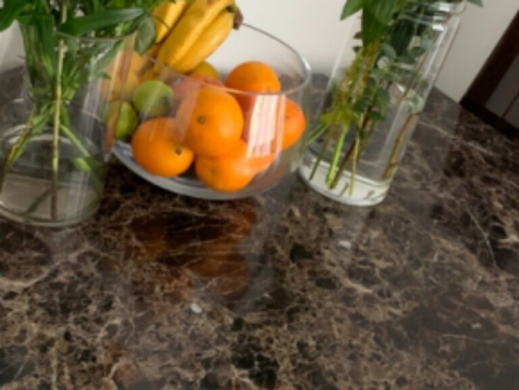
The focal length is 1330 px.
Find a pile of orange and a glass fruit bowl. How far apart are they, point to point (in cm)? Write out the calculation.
Pile of orange: at (221, 128), depth ~ 163.5 cm
Glass fruit bowl: at (214, 117), depth ~ 163.1 cm
Gap across the image ~ 1.6 cm
Depth gap = 163.5 - 163.1 = 0.4 cm
Distance = sqrt(gap across the image**2 + depth gap**2) = sqrt(1.6**2 + 0.4**2) = 1.6 cm
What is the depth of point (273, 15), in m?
2.07
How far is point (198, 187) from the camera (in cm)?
173.2
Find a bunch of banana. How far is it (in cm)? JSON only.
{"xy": [196, 20], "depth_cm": 171.1}
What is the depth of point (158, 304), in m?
1.56
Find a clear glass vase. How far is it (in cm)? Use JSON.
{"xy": [378, 105], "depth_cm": 175.9}
